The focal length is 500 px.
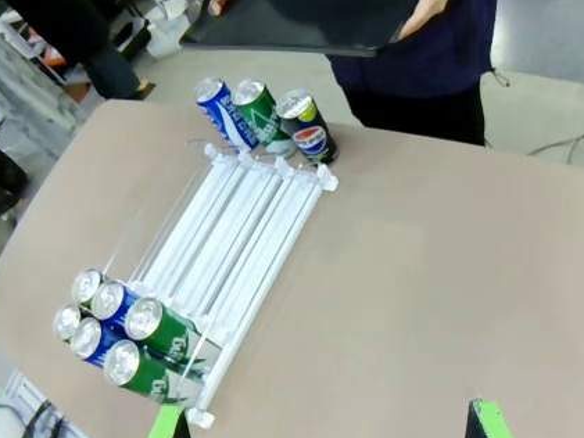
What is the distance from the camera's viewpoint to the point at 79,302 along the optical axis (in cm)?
62.1

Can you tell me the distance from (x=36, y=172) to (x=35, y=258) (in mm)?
2210

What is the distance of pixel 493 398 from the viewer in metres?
0.478

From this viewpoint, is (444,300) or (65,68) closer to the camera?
(444,300)

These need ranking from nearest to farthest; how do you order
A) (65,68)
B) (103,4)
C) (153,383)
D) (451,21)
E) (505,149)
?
(153,383) → (451,21) → (505,149) → (103,4) → (65,68)

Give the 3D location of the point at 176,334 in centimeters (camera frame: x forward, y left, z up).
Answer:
(55.9, 13.3, -13.0)

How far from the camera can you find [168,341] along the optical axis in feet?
1.812

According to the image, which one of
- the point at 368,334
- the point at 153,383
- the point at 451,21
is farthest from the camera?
the point at 451,21

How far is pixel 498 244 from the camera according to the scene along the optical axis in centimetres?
56.4

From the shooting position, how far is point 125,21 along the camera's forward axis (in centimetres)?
302.4

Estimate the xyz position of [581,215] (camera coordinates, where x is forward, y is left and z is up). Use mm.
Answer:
(537, -345, 9)

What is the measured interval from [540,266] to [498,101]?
56.79 inches

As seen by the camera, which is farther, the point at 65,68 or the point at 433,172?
the point at 65,68

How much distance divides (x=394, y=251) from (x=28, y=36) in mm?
3480

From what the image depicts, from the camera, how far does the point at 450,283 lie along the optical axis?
0.566 m

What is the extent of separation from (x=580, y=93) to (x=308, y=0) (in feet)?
4.833

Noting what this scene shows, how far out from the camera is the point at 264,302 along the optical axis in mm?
657

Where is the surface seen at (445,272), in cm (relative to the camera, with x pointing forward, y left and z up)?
(57.5, -18.1, -6.2)

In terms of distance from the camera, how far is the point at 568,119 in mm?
1619

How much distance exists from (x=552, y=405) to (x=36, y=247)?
956 millimetres

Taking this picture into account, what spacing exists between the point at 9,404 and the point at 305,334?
0.796m

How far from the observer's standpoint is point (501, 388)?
1.571 ft

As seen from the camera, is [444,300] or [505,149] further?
[505,149]
